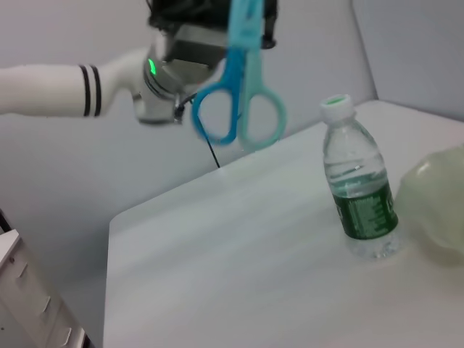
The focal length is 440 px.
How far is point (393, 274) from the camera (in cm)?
44.7
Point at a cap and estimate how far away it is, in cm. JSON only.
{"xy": [337, 108], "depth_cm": 41.9}
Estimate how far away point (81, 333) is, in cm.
169.5
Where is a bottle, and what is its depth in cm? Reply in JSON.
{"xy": [353, 159], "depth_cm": 43.5}
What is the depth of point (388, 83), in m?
0.84
